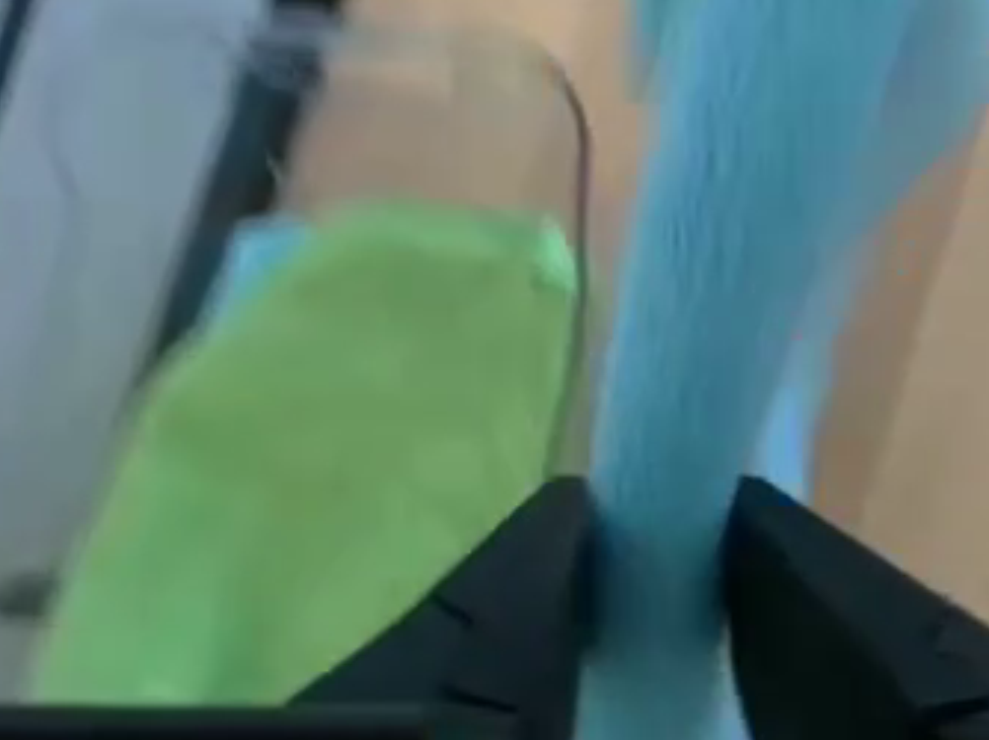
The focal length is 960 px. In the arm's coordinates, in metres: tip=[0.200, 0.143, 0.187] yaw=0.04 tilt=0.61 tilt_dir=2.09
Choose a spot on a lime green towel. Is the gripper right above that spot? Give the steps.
Lime green towel: pixel (315, 424)
Where the gripper would land: (663, 528)
Gap right in the image: about -0.146 m
Gap up in the image: about 0.035 m
Image right, in the arm's axes = (cos(yaw), sin(yaw)) = (cos(0.04), sin(0.04)) = (0.999, 0.040)
Image up, in the arm's axes = (-sin(yaw), cos(yaw)) = (-0.040, 0.999)
Move = gap right * image right + gap up * image up = -0.146 * (0.999, 0.040) + 0.035 * (-0.040, 0.999) = (-0.147, 0.029) m
Target = tip + move = (0.200, 0.143) + (-0.147, 0.029) = (0.053, 0.172) m
Length of the move = sqrt((-0.147)^2 + 0.029^2) = 0.150 m
Lined up (within 0.02 m)? 0.150 >= 0.02, so no
